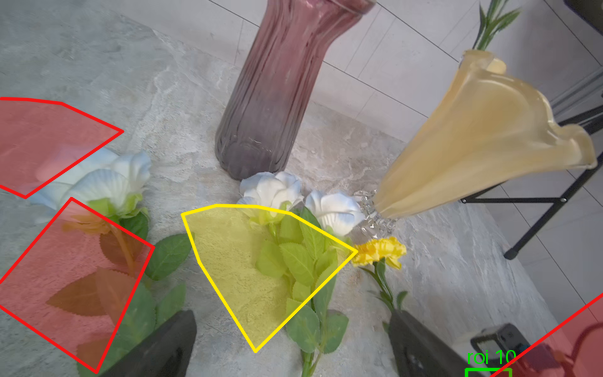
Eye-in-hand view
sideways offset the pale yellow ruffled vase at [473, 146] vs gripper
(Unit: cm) right by 17.5
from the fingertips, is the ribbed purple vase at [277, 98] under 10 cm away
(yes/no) no
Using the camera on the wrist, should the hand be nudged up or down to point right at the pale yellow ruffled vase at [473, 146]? up
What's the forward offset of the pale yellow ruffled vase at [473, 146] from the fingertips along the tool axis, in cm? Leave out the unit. 14.2
